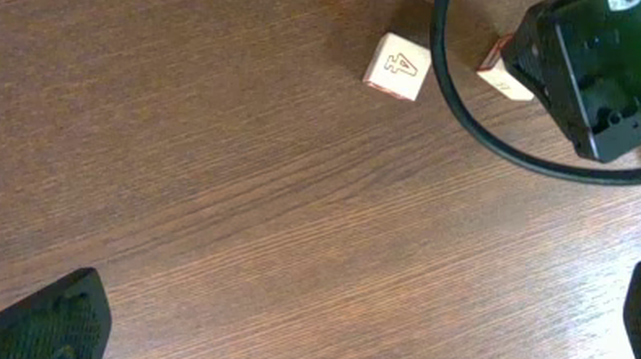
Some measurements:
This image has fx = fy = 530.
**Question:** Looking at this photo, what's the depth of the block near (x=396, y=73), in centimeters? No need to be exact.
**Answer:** ~30 cm

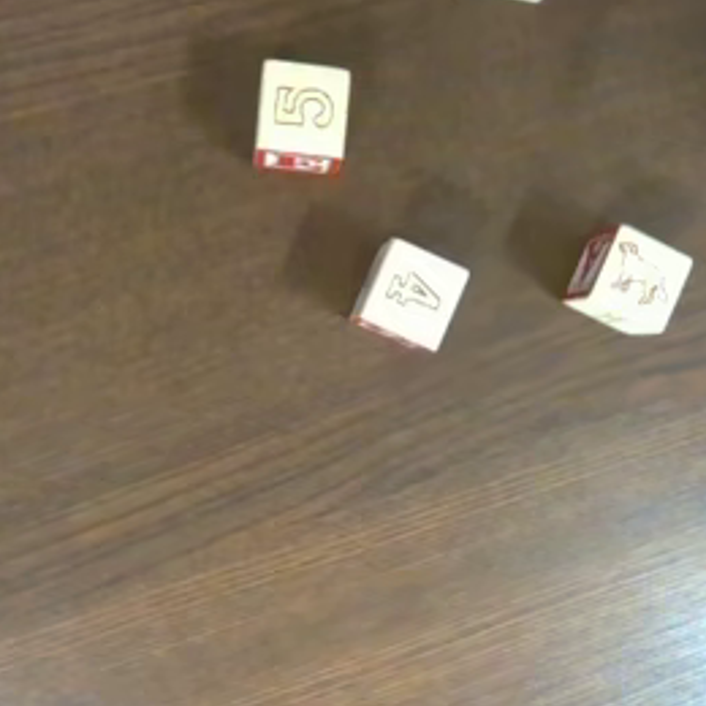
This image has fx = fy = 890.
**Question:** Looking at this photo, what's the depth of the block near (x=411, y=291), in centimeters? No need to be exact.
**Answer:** ~30 cm

